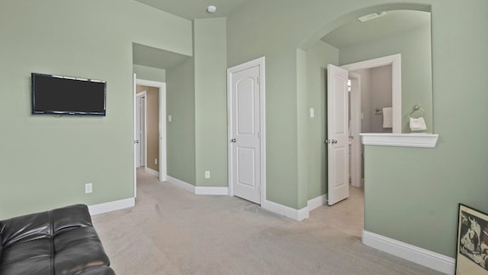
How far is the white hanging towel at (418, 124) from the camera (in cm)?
328.3
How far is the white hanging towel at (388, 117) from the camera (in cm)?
407.4
